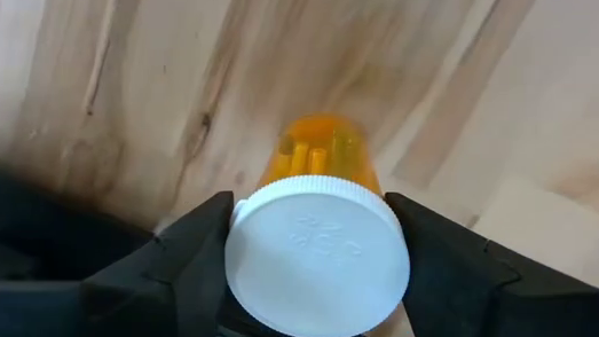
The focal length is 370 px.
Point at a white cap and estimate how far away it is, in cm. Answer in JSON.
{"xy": [317, 264], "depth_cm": 8.6}
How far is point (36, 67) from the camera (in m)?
0.162
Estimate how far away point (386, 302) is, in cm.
8.8
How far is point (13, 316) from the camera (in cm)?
3.4
